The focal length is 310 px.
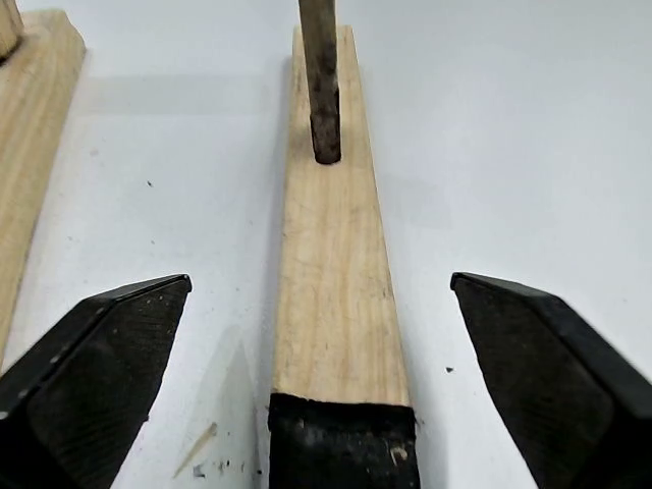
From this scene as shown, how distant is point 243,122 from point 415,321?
0.446ft

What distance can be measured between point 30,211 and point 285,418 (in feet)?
0.470

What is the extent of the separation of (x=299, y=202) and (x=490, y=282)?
0.070 meters

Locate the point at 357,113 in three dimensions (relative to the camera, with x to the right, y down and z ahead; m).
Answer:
(0.016, -0.070, 0.146)

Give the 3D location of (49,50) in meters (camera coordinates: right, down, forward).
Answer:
(-0.148, -0.115, 0.163)

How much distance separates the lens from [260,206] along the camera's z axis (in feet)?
0.465

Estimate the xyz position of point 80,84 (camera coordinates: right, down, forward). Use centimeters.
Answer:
(-14.4, -10.6, 18.2)

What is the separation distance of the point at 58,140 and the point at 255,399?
166 mm

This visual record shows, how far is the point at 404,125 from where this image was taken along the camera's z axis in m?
0.170

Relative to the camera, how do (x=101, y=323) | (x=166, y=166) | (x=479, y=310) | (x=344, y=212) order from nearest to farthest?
(x=101, y=323) < (x=479, y=310) < (x=344, y=212) < (x=166, y=166)

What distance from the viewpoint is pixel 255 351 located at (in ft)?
0.364

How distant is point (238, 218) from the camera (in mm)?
138

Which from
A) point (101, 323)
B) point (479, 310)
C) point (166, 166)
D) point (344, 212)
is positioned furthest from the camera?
point (166, 166)

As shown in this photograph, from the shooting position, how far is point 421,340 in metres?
0.112

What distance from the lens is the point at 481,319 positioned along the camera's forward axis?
8.3 cm

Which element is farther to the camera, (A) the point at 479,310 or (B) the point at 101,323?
(A) the point at 479,310

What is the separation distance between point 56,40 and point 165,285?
18.7 cm

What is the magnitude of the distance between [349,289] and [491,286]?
4.0 centimetres

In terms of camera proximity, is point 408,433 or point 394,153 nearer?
point 408,433

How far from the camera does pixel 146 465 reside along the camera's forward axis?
91mm

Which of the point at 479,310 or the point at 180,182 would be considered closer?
the point at 479,310

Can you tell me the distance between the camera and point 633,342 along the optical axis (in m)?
0.114

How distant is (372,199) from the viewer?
11.9 cm
